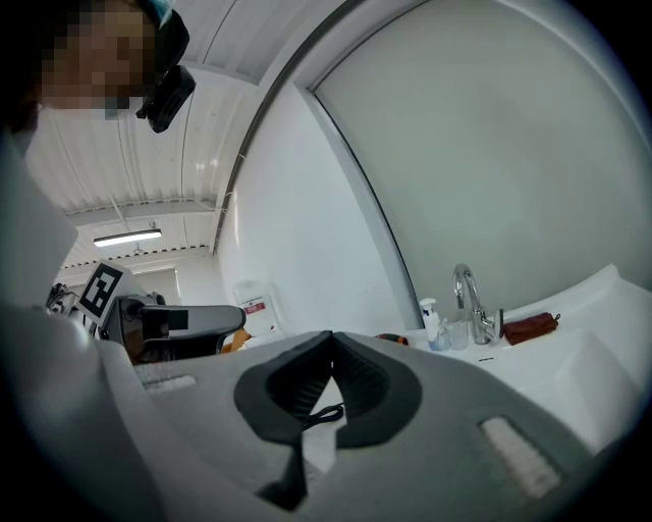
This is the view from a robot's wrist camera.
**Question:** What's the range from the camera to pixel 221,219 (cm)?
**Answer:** approx. 257.7 centimetres

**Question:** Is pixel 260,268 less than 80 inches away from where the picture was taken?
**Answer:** yes

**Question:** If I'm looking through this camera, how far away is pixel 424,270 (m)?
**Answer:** approx. 0.616 metres

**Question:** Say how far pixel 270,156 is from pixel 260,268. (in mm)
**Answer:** approx. 1019 millimetres

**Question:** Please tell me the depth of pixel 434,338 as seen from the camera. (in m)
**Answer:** approx. 0.376 metres

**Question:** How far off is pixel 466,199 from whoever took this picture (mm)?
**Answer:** approx. 459 millimetres

